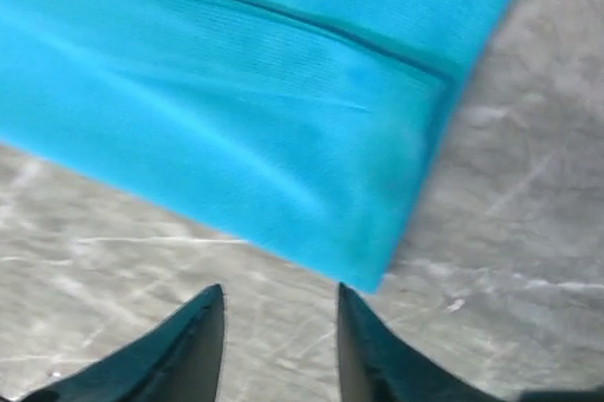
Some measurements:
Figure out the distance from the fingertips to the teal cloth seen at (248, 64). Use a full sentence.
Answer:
Right now, the teal cloth seen at (248, 64) is 7.6 centimetres from the gripper tips.
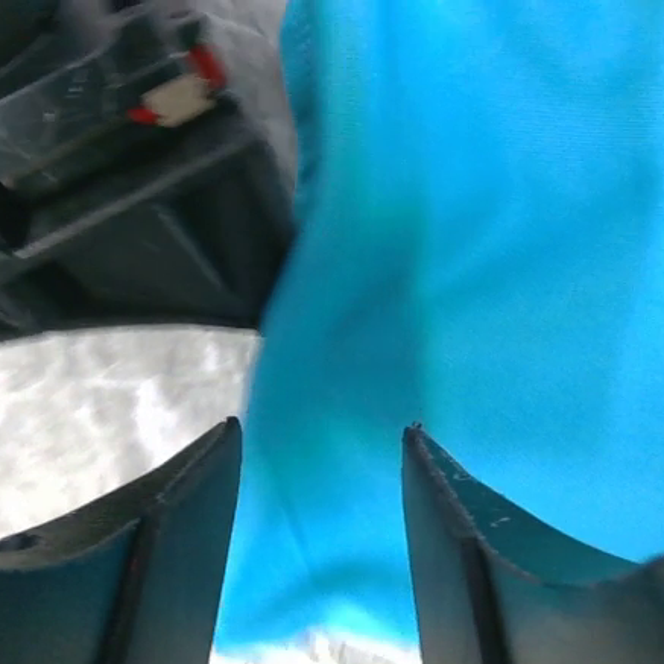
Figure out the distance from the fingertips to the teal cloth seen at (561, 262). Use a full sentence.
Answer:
Right now, the teal cloth seen at (561, 262) is 10.1 centimetres from the gripper tips.
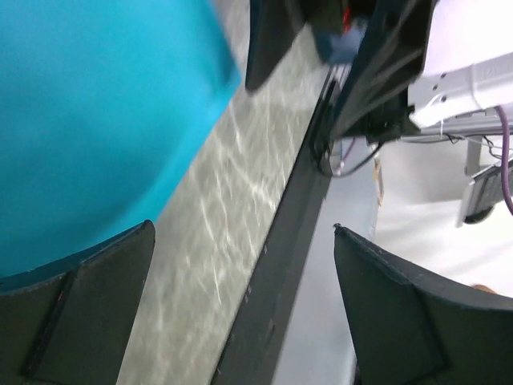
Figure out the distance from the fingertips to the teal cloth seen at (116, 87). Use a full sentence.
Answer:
Right now, the teal cloth seen at (116, 87) is 13.0 centimetres from the gripper tips.
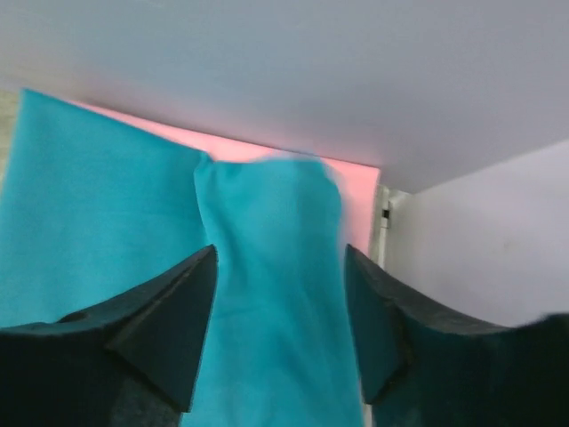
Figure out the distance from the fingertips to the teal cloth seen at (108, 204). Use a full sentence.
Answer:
Right now, the teal cloth seen at (108, 204) is 14.4 centimetres from the gripper tips.
